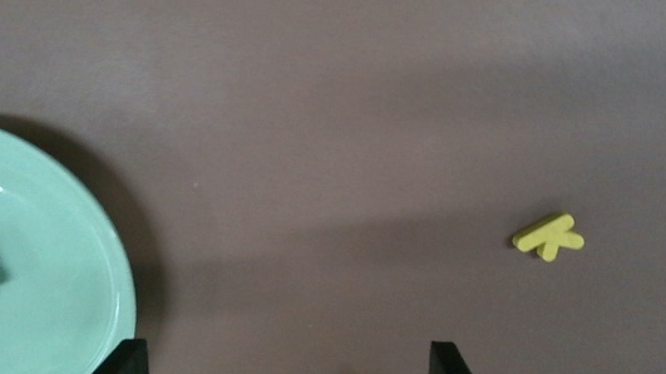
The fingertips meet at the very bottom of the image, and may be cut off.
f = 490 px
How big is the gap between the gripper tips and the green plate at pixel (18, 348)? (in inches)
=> Looks like 8.6 in.
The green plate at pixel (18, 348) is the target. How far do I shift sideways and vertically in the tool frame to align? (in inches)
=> Move the gripper 6.8 in left and 1.9 in down.
